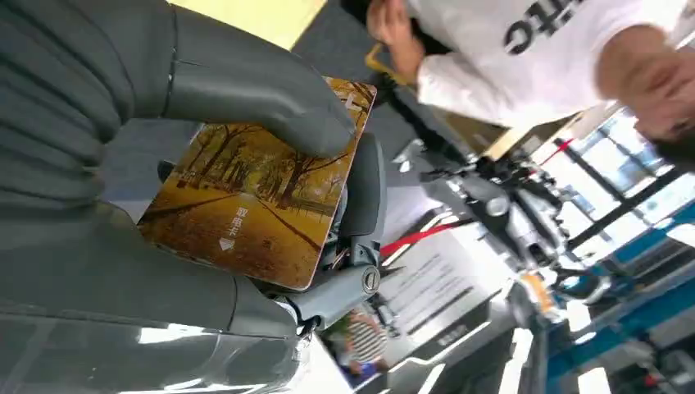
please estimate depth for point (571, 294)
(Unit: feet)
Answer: 6
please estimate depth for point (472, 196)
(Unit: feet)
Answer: 6
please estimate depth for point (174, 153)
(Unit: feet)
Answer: 6
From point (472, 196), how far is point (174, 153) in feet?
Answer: 5
